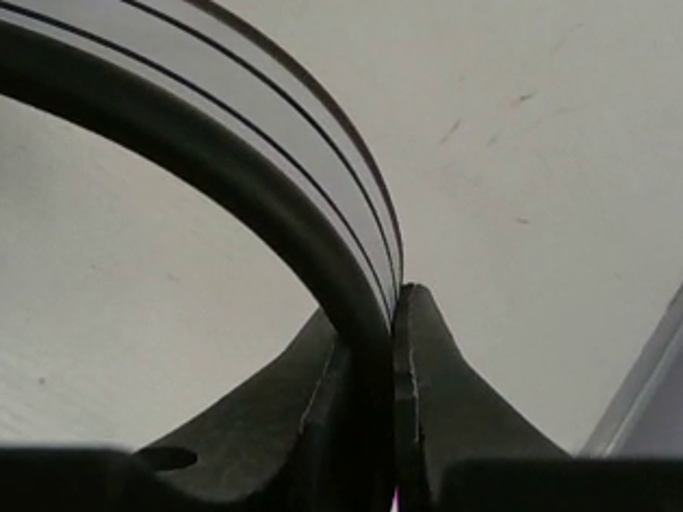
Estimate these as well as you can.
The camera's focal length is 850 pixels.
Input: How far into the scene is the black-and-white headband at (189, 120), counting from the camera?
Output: 10cm
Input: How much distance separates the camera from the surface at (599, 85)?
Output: 42cm
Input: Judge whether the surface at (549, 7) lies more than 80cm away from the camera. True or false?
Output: false
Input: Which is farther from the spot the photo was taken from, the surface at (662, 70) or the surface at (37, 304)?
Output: the surface at (662, 70)
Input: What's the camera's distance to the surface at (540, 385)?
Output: 44cm
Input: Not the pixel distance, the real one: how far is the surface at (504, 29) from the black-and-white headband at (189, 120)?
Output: 31cm
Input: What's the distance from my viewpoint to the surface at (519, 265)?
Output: 42cm
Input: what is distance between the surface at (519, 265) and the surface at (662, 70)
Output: 13cm
